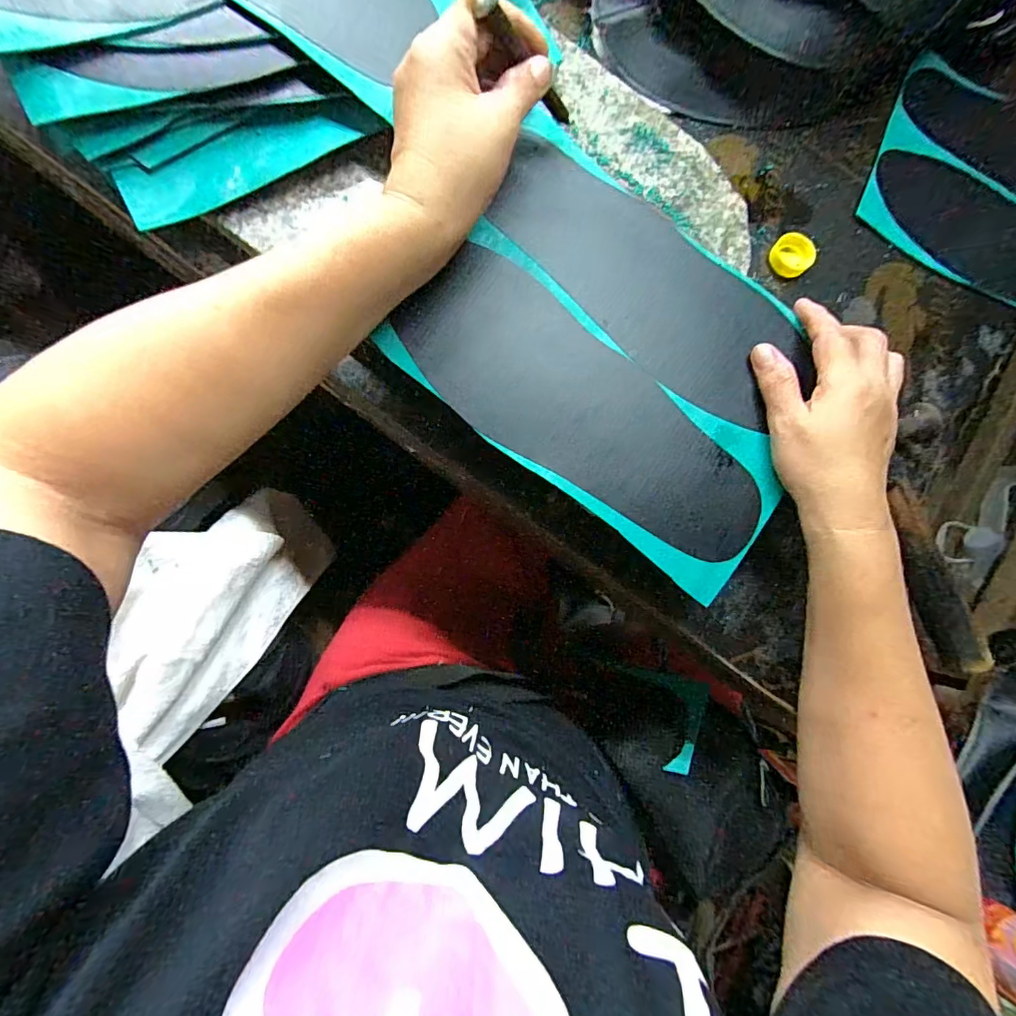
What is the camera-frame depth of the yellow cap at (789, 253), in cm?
37.7
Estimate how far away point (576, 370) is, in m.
0.30
